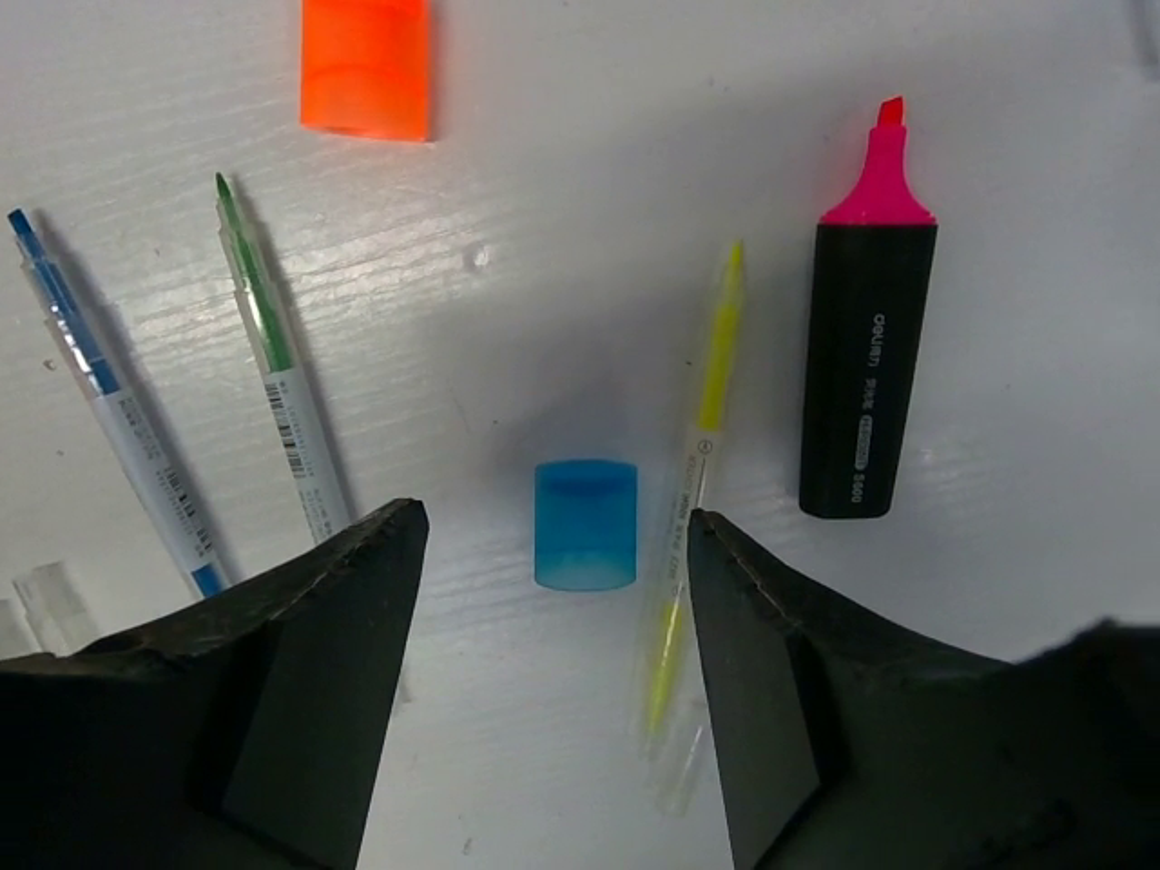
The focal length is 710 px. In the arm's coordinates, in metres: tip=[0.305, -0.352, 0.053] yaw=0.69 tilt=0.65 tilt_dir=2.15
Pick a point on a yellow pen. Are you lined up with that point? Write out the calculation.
Yellow pen: pixel (707, 481)
Spot straight below the gripper: (546, 480)
Error right in the picture ≈ 0.043 m
Error up in the picture ≈ -0.003 m
Picture right, in the arm's axes = (cos(yaw), sin(yaw)) = (cos(0.69), sin(0.69)) = (0.771, 0.637)
Picture up, in the arm's axes = (-sin(yaw), cos(yaw)) = (-0.637, 0.771)
Move = error right × picture right + error up × picture up = 0.043 × (0.771, 0.637) + (-0.003) × (-0.637, 0.771) = (0.035, 0.025) m
Target = tip + move = (0.305, -0.352) + (0.035, 0.025) = (0.340, -0.327) m
Distance to move = √(0.035² + 0.025²) = 0.043 m
Lined up (within 0.02 m)? 0.043 ≥ 0.02, so no
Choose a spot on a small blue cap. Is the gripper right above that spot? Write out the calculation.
Small blue cap: pixel (588, 524)
Spot straight below the gripper: (546, 480)
Error right in the picture ≈ 0.010 m
Error up in the picture ≈ -0.011 m
Picture right, in the arm's axes = (cos(yaw), sin(yaw)) = (cos(0.69), sin(0.69)) = (0.771, 0.637)
Picture up, in the arm's axes = (-sin(yaw), cos(yaw)) = (-0.637, 0.771)
Move = error right × picture right + error up × picture up = 0.010 × (0.771, 0.637) + (-0.011) × (-0.637, 0.771) = (0.015, -0.002) m
Target = tip + move = (0.305, -0.352) + (0.015, -0.002) = (0.320, -0.354) m
Distance to move = √(0.015² + (-0.002)²) = 0.015 m
Lined up (within 0.02 m)? 0.015 < 0.02, so yes
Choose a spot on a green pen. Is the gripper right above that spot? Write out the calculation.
Green pen: pixel (272, 354)
Spot straight below the gripper: (546, 480)
Error right in the picture ≈ -0.065 m
Error up in the picture ≈ 0.031 m
Picture right, in the arm's axes = (cos(yaw), sin(yaw)) = (cos(0.69), sin(0.69)) = (0.771, 0.637)
Picture up, in the arm's axes = (-sin(yaw), cos(yaw)) = (-0.637, 0.771)
Move = error right × picture right + error up × picture up = -0.065 × (0.771, 0.637) + 0.031 × (-0.637, 0.771) = (-0.070, -0.018) m
Target = tip + move = (0.305, -0.352) + (-0.070, -0.018) = (0.235, -0.370) m
Distance to move = √((-0.070)² + (-0.018)²) = 0.072 m
Lined up (within 0.02 m)? 0.072 ≥ 0.02, so no
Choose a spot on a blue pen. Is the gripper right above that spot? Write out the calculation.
Blue pen: pixel (109, 426)
Spot straight below the gripper: (546, 480)
Error right in the picture ≈ -0.106 m
Error up in the picture ≈ 0.014 m
Picture right, in the arm's axes = (cos(yaw), sin(yaw)) = (cos(0.69), sin(0.69)) = (0.771, 0.637)
Picture up, in the arm's axes = (-sin(yaw), cos(yaw)) = (-0.637, 0.771)
Move = error right × picture right + error up × picture up = -0.106 × (0.771, 0.637) + 0.014 × (-0.637, 0.771) = (-0.091, -0.057) m
Target = tip + move = (0.305, -0.352) + (-0.091, -0.057) = (0.214, -0.409) m
Distance to move = √((-0.091)² + (-0.057)²) = 0.107 m
Lined up (within 0.02 m)? 0.107 ≥ 0.02, so no
